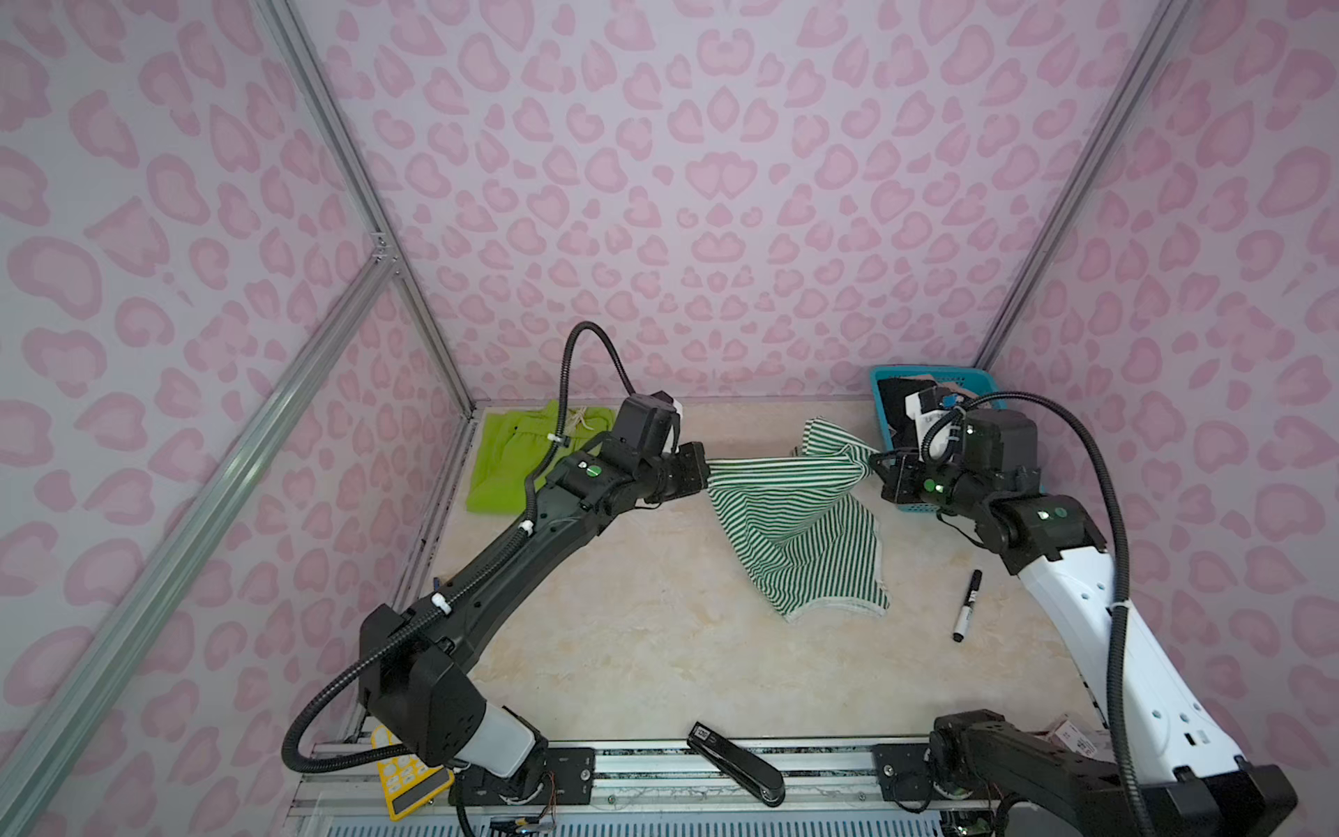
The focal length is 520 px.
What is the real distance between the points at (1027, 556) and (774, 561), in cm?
45.0
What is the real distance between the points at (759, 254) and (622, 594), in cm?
68.3
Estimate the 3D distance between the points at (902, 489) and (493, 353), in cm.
90.3
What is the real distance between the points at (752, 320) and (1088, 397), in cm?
62.0
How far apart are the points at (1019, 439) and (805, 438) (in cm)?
32.0
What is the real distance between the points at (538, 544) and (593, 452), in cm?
14.8
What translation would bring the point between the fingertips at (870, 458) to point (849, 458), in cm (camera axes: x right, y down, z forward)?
-2.8, 0.0, 0.6
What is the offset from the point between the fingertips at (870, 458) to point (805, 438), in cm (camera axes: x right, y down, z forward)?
-7.9, -3.0, 5.7
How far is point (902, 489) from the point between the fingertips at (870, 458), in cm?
10.8
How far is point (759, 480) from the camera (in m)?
0.783
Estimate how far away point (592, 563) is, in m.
0.969
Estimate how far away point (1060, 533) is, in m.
0.488
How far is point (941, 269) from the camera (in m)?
1.019
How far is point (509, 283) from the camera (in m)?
1.033
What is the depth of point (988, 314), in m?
1.098
